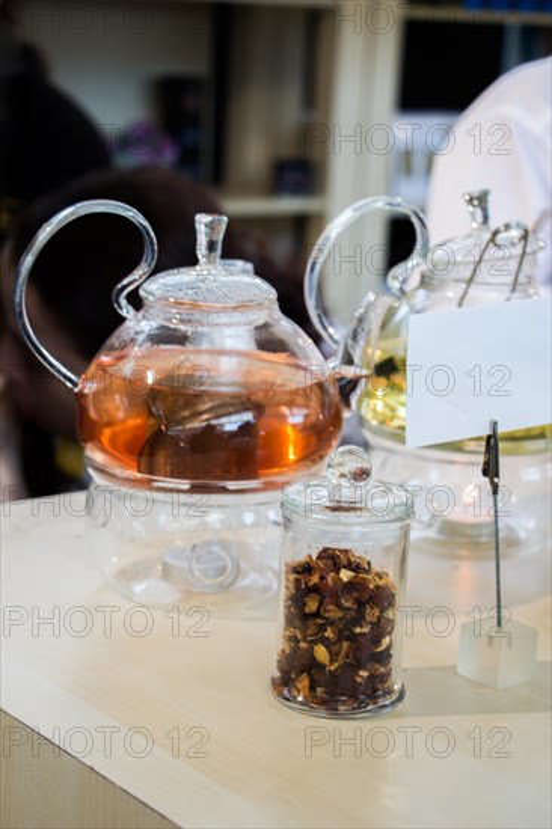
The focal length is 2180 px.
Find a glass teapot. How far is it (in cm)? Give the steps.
Pixel: (193, 424)
Endpoints: (196, 219), (211, 608)
Size in pixels = sqrt((211 - 196)^2 + (608 - 219)^2) = 389 px
Actual size: about 20.8 cm
Distance from the camera = focal length * actual size / size in pixels = 2180 * 20.8 / 389 = 116.6 cm
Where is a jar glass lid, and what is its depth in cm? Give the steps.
Pixel: (349, 493)
Endpoints: (284, 490), (412, 496)
Size in pixels = sqrt((412 - 284)^2 + (496 - 490)^2) = 128 px
Actual size: about 6.2 cm
Distance from the camera = focal length * actual size / size in pixels = 2180 * 6.2 / 128 = 105.6 cm
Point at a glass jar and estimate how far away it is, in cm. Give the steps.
Pixel: (341, 591)
Endpoints: (335, 715), (350, 446)
Size in pixels = sqrt((350 - 335)^2 + (715 - 446)^2) = 269 px
Actual size: about 13.0 cm
Distance from the camera = focal length * actual size / size in pixels = 2180 * 13.0 / 269 = 105.4 cm
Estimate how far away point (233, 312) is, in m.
1.162
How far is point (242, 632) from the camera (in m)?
1.145
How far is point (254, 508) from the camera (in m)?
1.200
